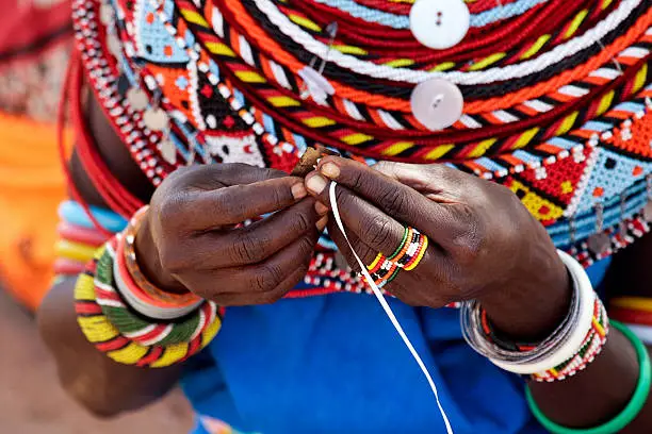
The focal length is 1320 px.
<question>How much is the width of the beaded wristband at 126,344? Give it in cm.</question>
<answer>6.5 cm</answer>
